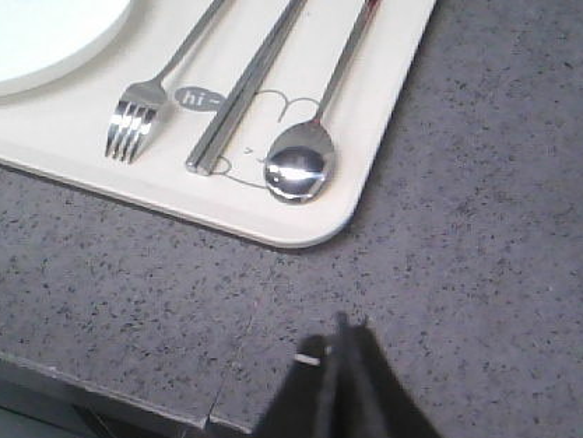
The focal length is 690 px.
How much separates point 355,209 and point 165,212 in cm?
10.0

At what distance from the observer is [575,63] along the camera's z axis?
1.379ft

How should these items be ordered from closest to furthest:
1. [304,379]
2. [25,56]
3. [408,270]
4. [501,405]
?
[304,379], [501,405], [408,270], [25,56]

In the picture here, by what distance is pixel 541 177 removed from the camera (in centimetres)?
37.3

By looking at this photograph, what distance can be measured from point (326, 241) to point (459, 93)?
13.2 centimetres

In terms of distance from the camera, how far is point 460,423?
302mm

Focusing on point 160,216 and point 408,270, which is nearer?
point 408,270

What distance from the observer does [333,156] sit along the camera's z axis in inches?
14.97

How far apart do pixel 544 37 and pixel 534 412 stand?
24.7 centimetres

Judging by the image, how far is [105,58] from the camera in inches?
17.04

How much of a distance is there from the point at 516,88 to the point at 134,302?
253mm

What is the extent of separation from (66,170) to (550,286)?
263 mm

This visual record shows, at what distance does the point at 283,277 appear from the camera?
0.35 metres

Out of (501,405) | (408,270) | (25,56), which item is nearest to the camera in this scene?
(501,405)

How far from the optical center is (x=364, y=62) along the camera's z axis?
1.399 feet

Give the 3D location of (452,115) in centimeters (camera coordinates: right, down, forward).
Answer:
(9.5, -6.1, 40.0)

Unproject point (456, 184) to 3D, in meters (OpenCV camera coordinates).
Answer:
(0.090, -0.019, 0.373)

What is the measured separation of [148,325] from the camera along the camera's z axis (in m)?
0.33

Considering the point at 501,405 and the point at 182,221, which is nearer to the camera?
the point at 501,405

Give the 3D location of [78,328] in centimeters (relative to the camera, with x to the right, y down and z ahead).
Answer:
(-10.0, 5.1, 33.5)

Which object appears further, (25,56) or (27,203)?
(25,56)

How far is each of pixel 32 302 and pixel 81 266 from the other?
2.8 centimetres

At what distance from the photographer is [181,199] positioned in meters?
0.37
